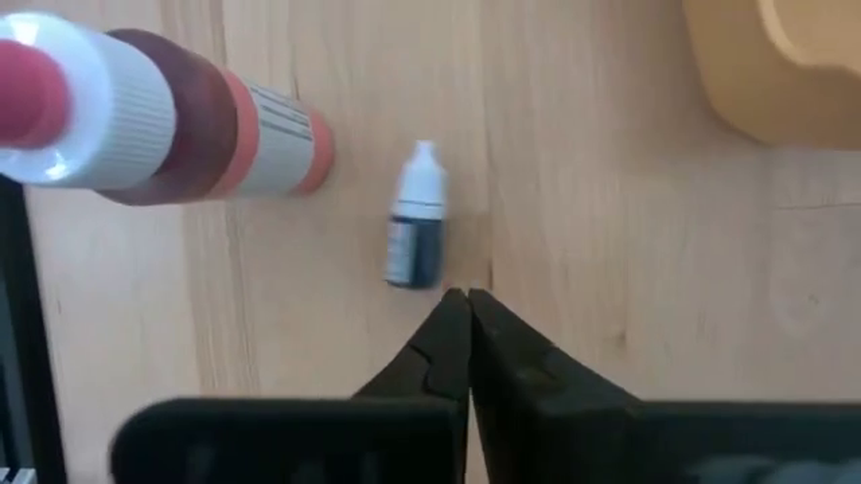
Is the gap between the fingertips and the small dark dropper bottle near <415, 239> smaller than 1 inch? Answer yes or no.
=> No
